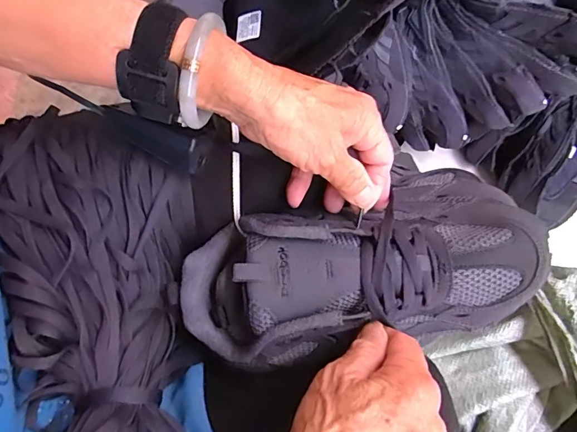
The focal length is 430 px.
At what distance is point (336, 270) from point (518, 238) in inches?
4.79

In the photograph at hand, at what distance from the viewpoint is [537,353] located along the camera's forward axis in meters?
0.61

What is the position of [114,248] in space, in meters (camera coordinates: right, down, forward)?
(-0.117, 0.022, 0.292)

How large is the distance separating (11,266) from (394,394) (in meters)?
0.23

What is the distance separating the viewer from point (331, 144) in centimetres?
25.5

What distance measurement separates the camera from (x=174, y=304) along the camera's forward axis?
301 mm

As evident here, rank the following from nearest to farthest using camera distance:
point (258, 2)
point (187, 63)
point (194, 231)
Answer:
point (187, 63)
point (194, 231)
point (258, 2)

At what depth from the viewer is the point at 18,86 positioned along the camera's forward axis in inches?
32.10

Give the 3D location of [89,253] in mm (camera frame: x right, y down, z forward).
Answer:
(-131, 24, 286)

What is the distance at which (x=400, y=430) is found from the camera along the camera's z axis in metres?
0.20

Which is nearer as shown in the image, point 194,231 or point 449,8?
point 194,231

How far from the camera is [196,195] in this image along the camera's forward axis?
0.33 meters

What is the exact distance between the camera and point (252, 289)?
27.1cm

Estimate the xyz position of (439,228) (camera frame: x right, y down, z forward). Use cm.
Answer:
(10.5, 0.9, 30.2)

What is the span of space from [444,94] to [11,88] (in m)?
0.78

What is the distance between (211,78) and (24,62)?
0.11m

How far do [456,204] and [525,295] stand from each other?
81mm

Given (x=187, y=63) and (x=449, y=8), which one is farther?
(x=449, y=8)

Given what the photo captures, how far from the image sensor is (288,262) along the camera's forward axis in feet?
0.91

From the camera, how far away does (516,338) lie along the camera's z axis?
1.959 feet

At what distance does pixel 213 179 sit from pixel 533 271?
8.94 inches

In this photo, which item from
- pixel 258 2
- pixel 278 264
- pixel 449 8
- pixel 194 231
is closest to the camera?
pixel 278 264

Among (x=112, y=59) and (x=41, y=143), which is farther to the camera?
(x=41, y=143)
